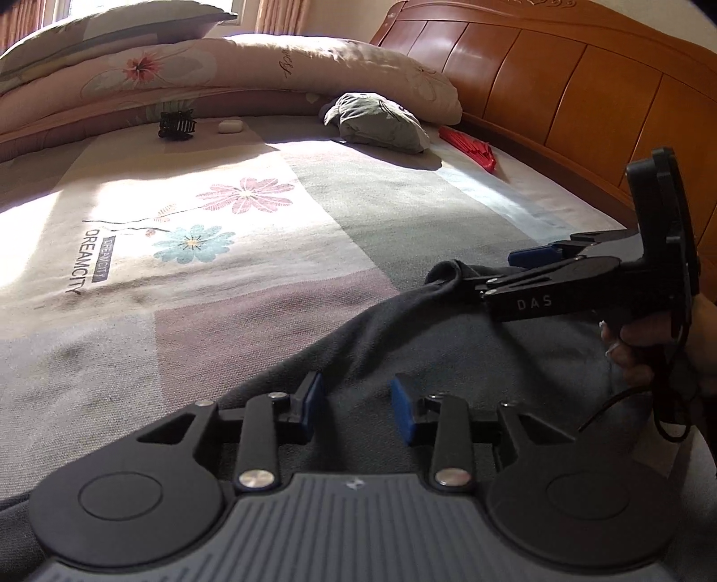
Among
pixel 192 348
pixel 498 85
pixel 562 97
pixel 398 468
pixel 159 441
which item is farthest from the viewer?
pixel 498 85

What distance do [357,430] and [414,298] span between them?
99 mm

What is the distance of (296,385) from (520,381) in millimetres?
135

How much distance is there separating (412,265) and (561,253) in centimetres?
12.4

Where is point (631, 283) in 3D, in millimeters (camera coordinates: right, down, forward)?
(138, -10, 124)

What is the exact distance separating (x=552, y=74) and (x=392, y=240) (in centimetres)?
90.3

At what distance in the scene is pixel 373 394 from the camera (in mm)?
162

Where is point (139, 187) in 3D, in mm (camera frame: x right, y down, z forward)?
(-257, -138, 322)

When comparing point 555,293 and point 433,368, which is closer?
point 555,293

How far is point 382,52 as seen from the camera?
2.557 feet

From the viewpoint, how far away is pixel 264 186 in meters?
0.36

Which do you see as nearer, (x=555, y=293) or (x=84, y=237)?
(x=555, y=293)

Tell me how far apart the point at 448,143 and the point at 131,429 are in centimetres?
84.6

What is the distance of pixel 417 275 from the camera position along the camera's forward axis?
0.27m

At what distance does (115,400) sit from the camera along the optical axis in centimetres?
13.7

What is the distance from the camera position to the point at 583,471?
2.04 inches

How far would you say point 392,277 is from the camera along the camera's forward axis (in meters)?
0.26

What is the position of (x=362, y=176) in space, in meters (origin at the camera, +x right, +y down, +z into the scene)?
(0.011, -0.169, 0.427)

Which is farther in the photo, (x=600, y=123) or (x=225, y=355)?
(x=600, y=123)

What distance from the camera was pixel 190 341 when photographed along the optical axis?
0.588 ft

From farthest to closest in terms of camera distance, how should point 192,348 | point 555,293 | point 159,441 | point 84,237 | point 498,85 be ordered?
point 498,85 → point 84,237 → point 192,348 → point 555,293 → point 159,441

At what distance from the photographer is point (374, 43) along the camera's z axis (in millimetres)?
1332

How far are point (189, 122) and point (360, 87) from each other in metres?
0.44
